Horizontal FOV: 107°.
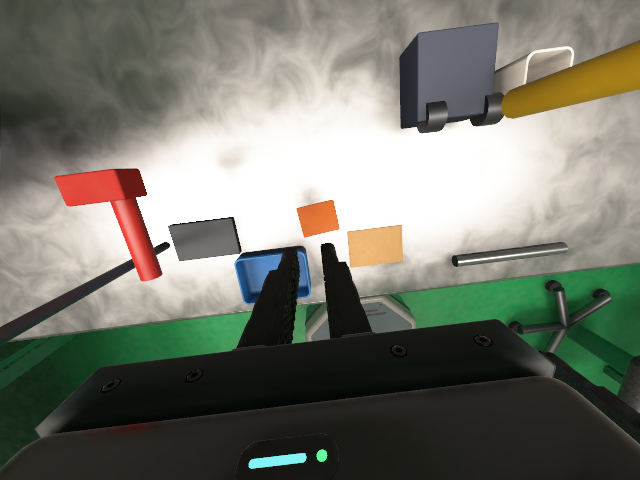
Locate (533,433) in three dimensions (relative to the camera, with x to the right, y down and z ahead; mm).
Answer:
(40, 36, 44)

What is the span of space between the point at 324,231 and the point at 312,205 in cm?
4.6

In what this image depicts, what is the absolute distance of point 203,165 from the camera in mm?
350

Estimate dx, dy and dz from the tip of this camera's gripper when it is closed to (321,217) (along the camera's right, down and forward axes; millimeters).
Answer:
(11, -51, 168)

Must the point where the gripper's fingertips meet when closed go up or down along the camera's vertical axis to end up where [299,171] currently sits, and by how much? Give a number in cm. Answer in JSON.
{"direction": "up", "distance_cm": 11.9}

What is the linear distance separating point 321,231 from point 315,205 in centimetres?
4.3

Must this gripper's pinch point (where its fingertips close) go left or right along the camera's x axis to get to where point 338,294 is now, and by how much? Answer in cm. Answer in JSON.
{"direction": "right", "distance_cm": 1.8}

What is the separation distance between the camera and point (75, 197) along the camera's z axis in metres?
0.194

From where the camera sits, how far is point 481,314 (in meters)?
1.458

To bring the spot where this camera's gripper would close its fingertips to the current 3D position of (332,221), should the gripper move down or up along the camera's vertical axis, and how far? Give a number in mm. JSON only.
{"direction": "up", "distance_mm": 45}

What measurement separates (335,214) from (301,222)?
0.055 metres

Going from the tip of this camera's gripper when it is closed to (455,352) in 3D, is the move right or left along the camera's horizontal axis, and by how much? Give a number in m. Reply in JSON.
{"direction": "right", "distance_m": 0.045}

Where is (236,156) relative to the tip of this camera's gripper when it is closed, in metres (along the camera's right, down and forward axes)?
(-0.114, -0.138, 0.140)

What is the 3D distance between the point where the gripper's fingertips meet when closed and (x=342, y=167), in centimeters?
19.9

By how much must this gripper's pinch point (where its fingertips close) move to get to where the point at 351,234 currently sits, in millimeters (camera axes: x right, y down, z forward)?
(60, -25, 178)

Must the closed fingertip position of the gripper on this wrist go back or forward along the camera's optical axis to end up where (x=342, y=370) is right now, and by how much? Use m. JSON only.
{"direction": "back", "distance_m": 0.144}

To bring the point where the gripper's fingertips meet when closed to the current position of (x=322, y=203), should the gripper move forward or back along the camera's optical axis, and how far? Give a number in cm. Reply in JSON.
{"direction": "forward", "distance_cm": 16.2}

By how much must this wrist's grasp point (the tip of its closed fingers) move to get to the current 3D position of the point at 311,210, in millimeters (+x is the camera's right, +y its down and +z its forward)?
(-5, -62, 165)

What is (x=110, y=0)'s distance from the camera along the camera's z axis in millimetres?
290

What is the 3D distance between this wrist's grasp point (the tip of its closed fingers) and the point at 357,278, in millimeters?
225
